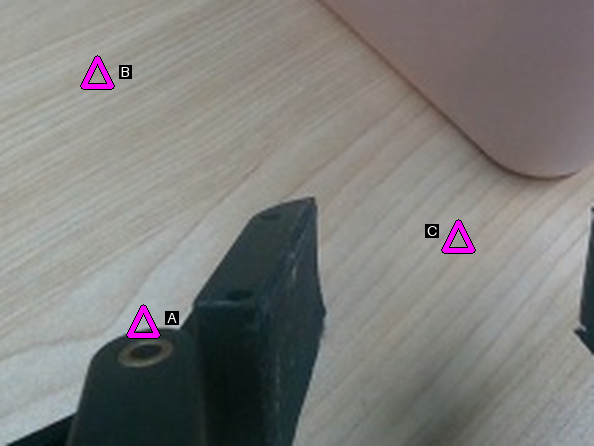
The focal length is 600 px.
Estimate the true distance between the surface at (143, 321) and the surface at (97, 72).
Approximately 86 mm
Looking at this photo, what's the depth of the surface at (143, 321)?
Approximately 153 mm
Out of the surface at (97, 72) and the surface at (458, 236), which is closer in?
The surface at (458, 236)
